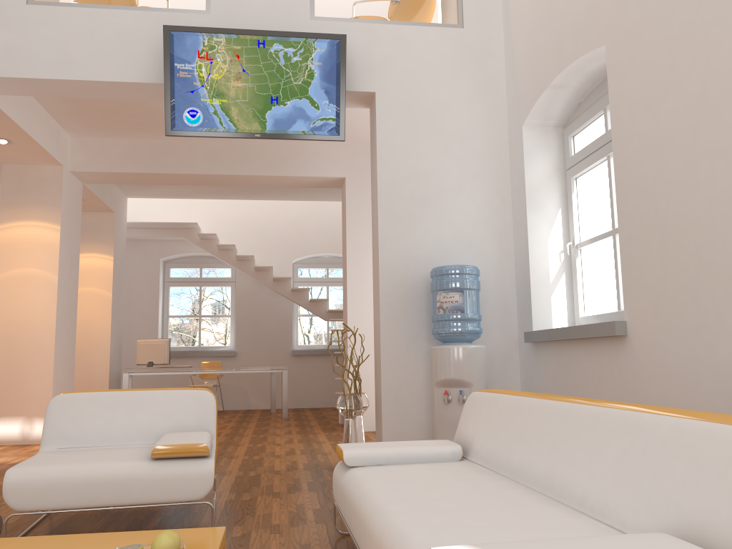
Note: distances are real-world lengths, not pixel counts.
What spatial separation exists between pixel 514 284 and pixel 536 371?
2.51ft

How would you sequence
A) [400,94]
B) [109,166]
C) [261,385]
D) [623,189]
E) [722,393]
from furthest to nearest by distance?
[261,385]
[109,166]
[400,94]
[623,189]
[722,393]

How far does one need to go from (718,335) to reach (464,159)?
285cm

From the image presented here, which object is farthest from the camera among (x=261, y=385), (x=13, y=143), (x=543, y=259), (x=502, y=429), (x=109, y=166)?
(x=261, y=385)

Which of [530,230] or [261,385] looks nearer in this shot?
[530,230]

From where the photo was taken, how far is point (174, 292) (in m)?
13.1

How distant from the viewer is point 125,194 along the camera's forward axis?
31.8 feet

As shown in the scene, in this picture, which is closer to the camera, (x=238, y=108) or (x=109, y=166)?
(x=238, y=108)

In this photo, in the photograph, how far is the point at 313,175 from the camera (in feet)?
24.8

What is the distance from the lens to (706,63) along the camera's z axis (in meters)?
2.84

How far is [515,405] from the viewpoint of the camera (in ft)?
8.20

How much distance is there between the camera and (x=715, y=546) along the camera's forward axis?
4.24 feet

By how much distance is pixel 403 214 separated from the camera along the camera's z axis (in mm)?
5102

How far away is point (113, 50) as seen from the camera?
4.97m

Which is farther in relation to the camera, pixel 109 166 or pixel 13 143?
pixel 109 166

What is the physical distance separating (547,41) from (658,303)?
2.26 m

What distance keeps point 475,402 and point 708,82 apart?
178 cm

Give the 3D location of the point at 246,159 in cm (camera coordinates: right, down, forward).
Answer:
(-141, -136, 749)

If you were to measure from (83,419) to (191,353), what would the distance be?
753 cm

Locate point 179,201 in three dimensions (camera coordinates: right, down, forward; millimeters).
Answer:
(-3314, -1286, 11240)

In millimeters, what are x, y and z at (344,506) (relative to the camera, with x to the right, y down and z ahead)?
(-83, 916, 2502)

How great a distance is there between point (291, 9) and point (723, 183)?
374cm

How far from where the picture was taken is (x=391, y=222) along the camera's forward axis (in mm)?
5077
